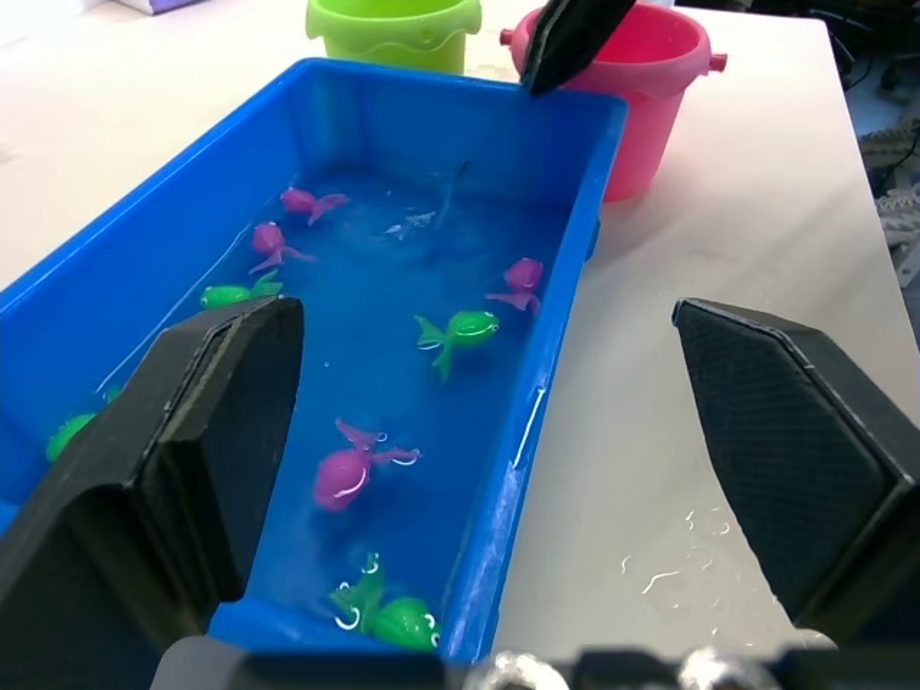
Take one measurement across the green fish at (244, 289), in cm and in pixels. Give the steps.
Actual size ≈ 3.8 cm
Edge pixels: (200, 300), (276, 282)
Size in pixels = √((276 - 200)² + (300 - 282)²) = 78 px
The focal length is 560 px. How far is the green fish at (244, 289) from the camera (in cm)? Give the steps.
Depth = focal length · actual size / size in pixels = 560 · 3.8 / 78 = 27.3 cm
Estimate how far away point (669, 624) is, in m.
0.179
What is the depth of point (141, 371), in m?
0.064
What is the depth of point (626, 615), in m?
0.181
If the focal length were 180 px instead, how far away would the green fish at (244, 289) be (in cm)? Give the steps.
Depth = focal length · actual size / size in pixels = 180 · 3.8 / 78 = 8.8 cm
